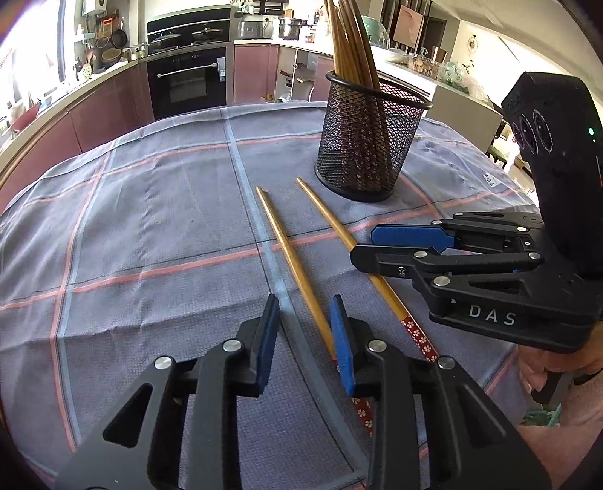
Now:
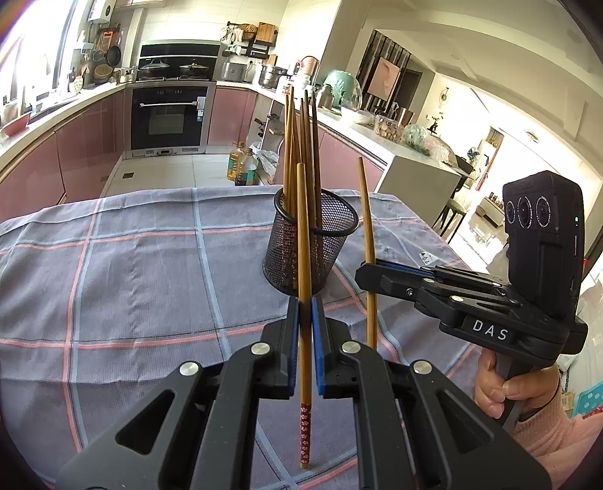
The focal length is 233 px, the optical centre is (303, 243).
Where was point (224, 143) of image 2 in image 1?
[251, 100]
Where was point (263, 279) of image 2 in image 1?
[316, 183]
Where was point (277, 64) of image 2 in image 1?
[295, 17]
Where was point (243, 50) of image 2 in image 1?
[256, 9]
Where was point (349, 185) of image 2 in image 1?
hidden
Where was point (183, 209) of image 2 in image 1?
[212, 127]
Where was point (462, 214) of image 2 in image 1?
[503, 161]
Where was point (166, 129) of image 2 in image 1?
[188, 94]
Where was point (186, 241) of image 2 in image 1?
[216, 153]
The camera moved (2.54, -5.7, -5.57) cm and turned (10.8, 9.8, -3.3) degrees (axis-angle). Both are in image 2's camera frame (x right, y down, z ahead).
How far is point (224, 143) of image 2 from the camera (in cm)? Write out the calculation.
Same point in image 1: (251, 100)
Lens distortion: too large to triangulate
Depth by eye ≈ 219.6 cm
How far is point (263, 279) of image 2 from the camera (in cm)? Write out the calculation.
Same point in image 1: (316, 183)
Lens distortion: small
With the camera's turn undone = (316, 183) rotated by (-10.8, -9.8, 3.3) degrees = (278, 228)
Disparity in y = 228 - 279 = -51 px
Pixels from centre = 228 - 243 = -15 px
Depth = (focal length × move down - pixels from centre × move ahead) / disparity = (233 × (-5.7) - (-15) × (-5.57)) / (-51) = (-1328.1 - 83.55) / (-51) = -1411.65 / (-51) = 27.7 cm
